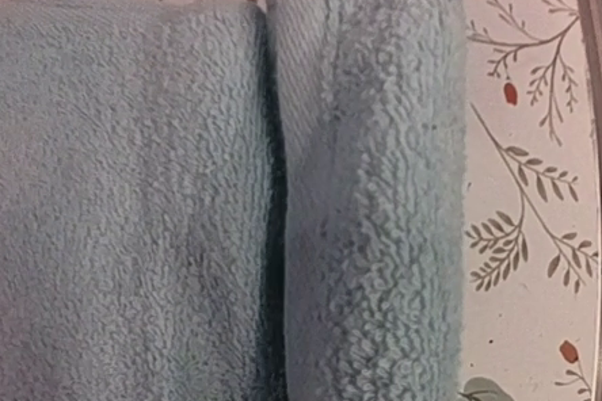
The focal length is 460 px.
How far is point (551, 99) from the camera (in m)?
0.150
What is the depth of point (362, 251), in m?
0.074
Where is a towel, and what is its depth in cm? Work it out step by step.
Pixel: (366, 20)
Endpoints: (286, 268), (461, 260)
Size in pixels = √((461 − 286)² + (268 − 260)²) = 175 px
Physical size ≈ 3.1 cm
Depth = focal length × physical size / size in pixels = 460 × 3.1 / 175 = 8.1 cm
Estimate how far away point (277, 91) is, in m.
0.092
